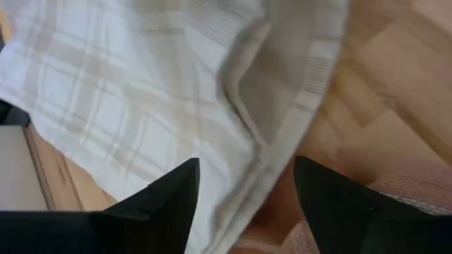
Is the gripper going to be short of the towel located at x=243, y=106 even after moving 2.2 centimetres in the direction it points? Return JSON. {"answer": true}
